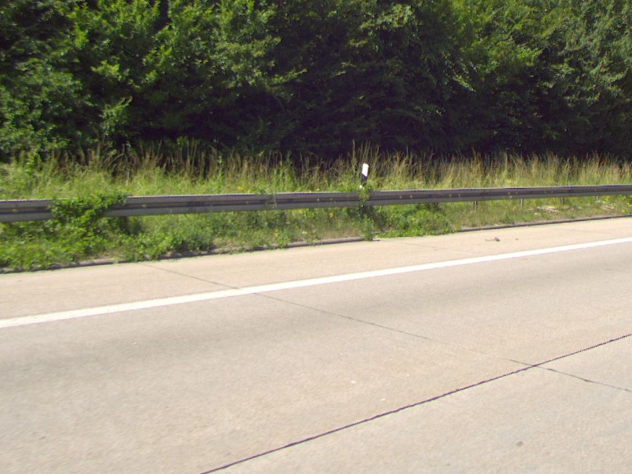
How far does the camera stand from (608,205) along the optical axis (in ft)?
65.5

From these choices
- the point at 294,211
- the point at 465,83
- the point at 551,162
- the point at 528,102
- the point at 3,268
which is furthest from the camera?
the point at 528,102

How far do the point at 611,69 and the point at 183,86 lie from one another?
56.8 feet

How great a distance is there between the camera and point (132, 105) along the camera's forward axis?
17.9 metres

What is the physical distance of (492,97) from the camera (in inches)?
1007

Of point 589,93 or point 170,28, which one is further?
point 589,93

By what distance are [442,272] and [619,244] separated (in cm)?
508

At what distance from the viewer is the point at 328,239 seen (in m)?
13.1

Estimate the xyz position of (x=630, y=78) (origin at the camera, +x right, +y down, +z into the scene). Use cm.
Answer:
(1193, -574, 2581)

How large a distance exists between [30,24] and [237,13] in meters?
4.76

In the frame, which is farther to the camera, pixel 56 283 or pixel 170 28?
pixel 170 28

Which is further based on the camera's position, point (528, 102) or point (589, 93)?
point (589, 93)

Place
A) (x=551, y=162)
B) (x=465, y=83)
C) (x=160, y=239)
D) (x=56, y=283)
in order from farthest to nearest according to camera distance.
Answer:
(x=551, y=162), (x=465, y=83), (x=160, y=239), (x=56, y=283)

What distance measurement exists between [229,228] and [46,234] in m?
3.02

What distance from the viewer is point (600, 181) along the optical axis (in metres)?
23.3

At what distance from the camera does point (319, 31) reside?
64.2 ft

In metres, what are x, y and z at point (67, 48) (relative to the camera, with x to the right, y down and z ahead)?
(-5.62, -4.11, 16.09)

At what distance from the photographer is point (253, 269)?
9762mm

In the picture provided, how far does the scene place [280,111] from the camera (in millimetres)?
18207

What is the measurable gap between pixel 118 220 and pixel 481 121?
15.8m

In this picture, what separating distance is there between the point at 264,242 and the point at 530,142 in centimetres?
1624

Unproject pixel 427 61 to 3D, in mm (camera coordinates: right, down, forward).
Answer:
(3362, -5089, 20917)

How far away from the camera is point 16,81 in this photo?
591 inches
